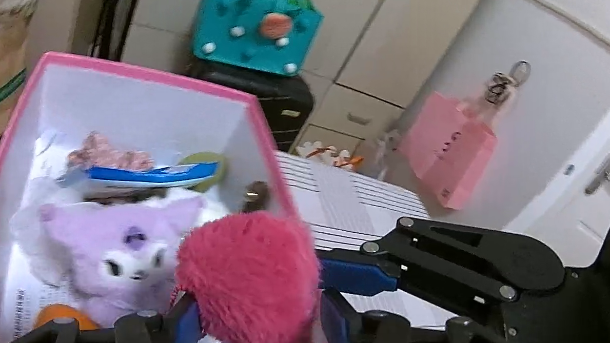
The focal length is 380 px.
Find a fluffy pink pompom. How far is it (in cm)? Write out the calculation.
Location: (249, 270)
Edges: (177, 266), (317, 292)
Size in the image = sqrt((317 - 177)^2 + (292 - 266)^2) = 142 px
Real size ≈ 5.5 cm
Depth = focal length * real size / size in the image = 380 * 5.5 / 142 = 14.7 cm
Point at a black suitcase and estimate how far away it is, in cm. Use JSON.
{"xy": [286, 99], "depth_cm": 98.8}
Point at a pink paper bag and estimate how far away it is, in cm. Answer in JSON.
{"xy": [448, 148], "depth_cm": 106.1}
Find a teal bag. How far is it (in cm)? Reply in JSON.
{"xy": [251, 25], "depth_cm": 85.7}
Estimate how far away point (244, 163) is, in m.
0.356
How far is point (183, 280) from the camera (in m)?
0.145
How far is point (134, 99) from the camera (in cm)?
32.9
